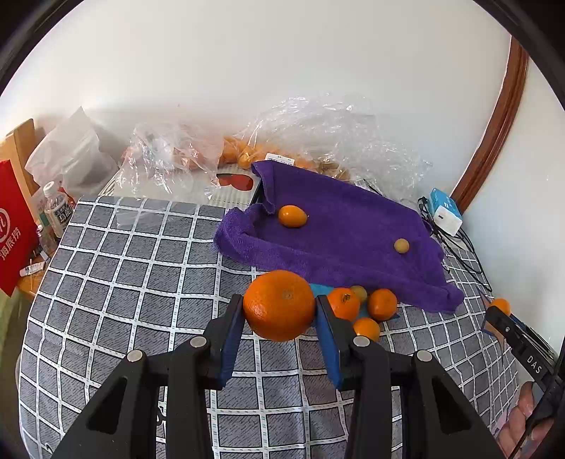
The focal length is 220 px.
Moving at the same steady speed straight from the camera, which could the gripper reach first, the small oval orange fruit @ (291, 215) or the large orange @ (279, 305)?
the large orange
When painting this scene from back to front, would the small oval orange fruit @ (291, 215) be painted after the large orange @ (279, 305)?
no
